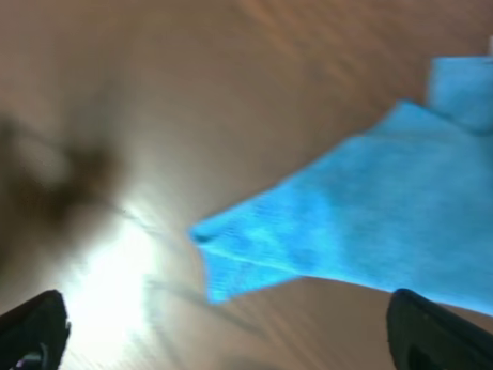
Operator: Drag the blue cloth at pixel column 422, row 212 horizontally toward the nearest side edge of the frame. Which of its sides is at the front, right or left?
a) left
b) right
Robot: b
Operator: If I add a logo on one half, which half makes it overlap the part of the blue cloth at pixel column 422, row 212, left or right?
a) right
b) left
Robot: a
